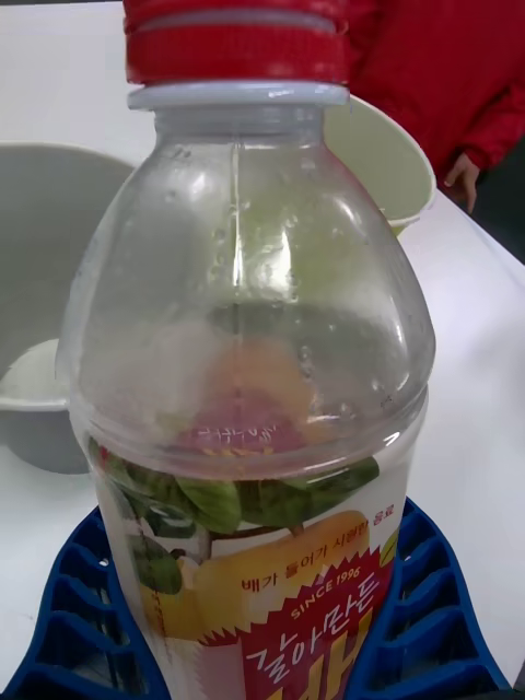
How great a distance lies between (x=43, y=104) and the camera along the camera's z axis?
63.0cm

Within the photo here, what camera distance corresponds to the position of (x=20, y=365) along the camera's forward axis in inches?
16.77

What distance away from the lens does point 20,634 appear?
338mm

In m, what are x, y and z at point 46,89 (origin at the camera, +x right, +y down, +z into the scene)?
(-0.327, -0.401, 0.648)

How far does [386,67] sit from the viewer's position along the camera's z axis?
34.80 inches

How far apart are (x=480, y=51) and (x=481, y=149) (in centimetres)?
18.8

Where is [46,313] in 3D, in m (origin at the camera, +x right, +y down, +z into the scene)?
(-0.210, -0.038, 0.419)

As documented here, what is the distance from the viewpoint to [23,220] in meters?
0.329

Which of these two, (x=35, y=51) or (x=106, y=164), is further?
(x=35, y=51)

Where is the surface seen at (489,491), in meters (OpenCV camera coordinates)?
(0.287, 0.175, 0.536)

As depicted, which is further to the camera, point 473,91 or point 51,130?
point 473,91

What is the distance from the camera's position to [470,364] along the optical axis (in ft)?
2.094

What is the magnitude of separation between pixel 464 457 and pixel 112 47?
0.876 metres

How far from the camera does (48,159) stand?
299 millimetres

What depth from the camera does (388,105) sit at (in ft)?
3.003

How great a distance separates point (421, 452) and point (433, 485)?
0.041 m

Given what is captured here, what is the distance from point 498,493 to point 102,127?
75.4cm

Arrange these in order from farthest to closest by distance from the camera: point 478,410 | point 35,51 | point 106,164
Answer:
1. point 35,51
2. point 478,410
3. point 106,164

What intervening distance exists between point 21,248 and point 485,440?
58.2cm

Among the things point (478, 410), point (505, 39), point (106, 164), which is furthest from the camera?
point (505, 39)

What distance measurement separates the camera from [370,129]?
48.5 centimetres

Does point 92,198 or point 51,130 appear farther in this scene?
point 51,130

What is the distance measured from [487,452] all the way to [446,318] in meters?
0.215
